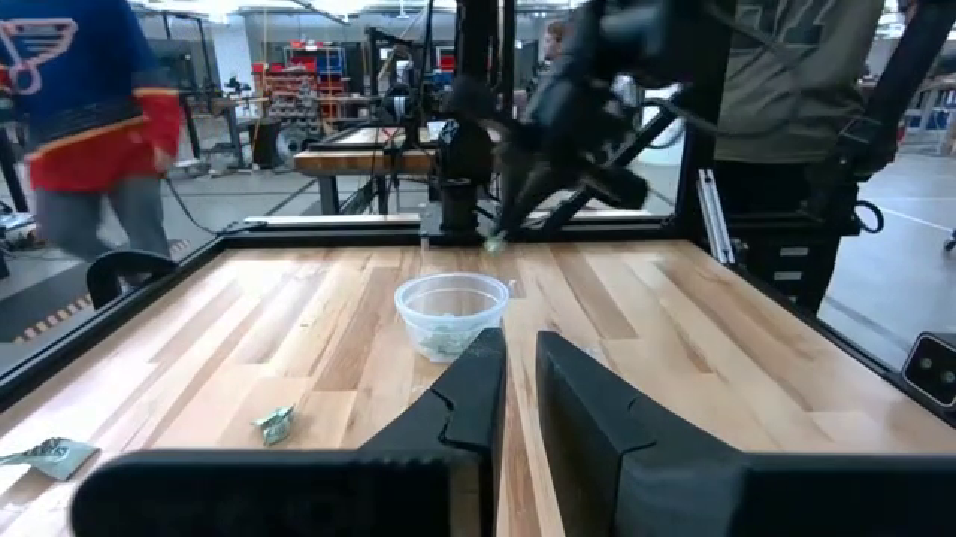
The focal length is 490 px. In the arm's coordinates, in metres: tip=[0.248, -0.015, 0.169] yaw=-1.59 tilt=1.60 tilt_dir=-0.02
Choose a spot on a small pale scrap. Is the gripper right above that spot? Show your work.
Small pale scrap: at (57, 457)
Spot straight below the gripper: below the image
Offset right in the image ≈ -0.300 m
Offset up in the image ≈ 0.170 m
Image right, in the arm's axes = (cos(yaw), sin(yaw)) = (cos(-1.59), sin(-1.59)) = (-0.019, -1.000)
Image up, in the arm's axes = (-sin(yaw), cos(yaw)) = (1.000, -0.019)
Move = offset right × image right + offset up × image up = -0.300 × (-0.019, -1.000) + 0.170 × (1.000, -0.019) = (0.176, 0.297) m
Goal = tip + move = (0.248, -0.015) + (0.176, 0.297) = (0.424, 0.282) m
Distance to move = √(0.176² + 0.297²) = 0.345 m
Lined up (within 0.02 m)? 0.345 ≥ 0.02, so no
